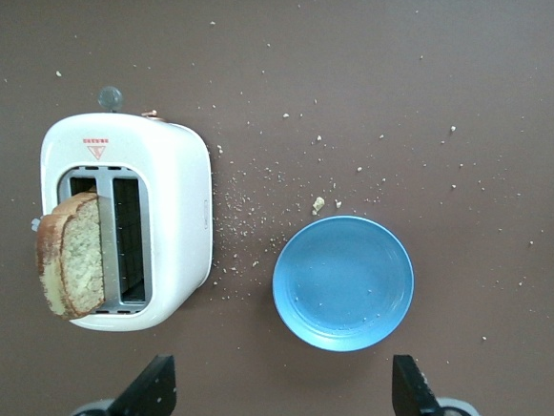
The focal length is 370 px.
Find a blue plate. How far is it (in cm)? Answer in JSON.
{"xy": [344, 272], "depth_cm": 53.6}
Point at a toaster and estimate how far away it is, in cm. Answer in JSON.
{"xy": [147, 166], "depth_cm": 35.3}
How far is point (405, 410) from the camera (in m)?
0.129
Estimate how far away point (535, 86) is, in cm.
50.3
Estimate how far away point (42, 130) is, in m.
0.499
